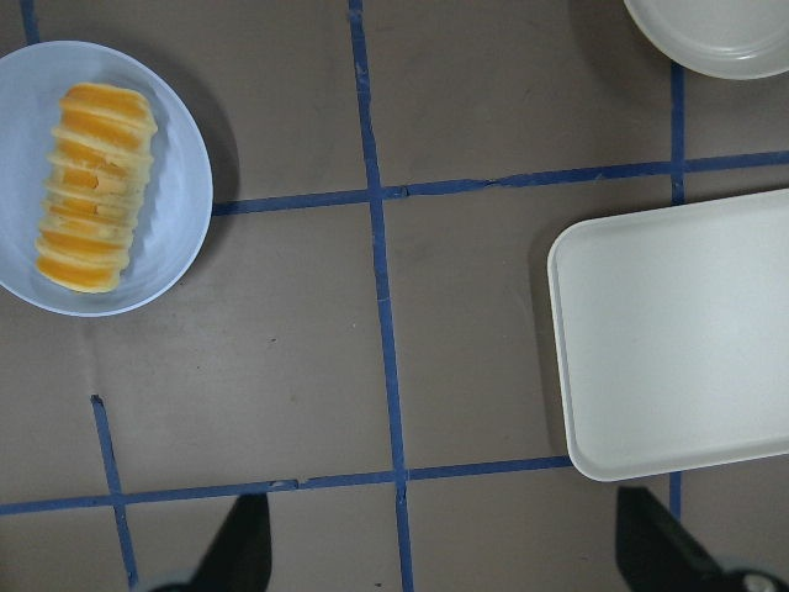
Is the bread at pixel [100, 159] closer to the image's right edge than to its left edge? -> no
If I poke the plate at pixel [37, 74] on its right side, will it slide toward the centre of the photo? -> no
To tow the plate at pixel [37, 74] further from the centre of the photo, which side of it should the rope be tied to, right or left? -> left
